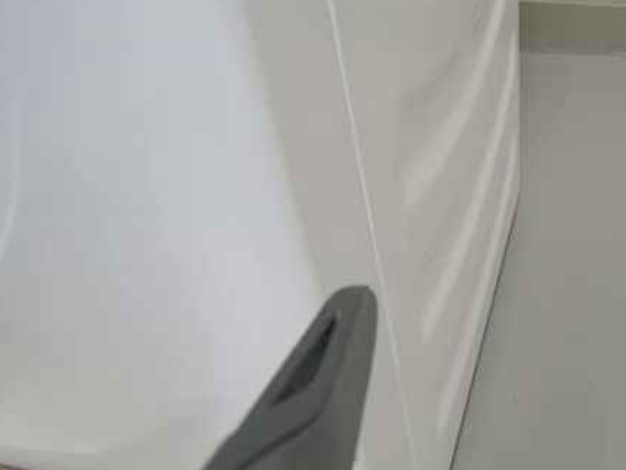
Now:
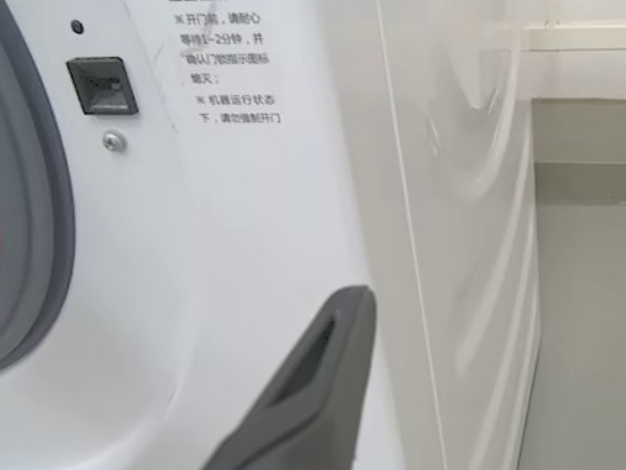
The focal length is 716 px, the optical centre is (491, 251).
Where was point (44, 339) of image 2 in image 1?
out of view
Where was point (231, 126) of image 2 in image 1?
out of view
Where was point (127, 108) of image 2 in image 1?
out of view
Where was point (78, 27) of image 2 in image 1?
out of view
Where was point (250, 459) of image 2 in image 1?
on the gripper
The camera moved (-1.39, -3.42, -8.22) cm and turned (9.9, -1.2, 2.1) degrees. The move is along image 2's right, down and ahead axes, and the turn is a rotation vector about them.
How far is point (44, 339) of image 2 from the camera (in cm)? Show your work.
Match in image 1: out of view, so can't triangulate
Estimated depth ≈ 35.9 cm
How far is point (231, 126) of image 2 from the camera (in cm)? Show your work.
Match in image 1: out of view, so can't triangulate
Estimated depth ≈ 24.9 cm
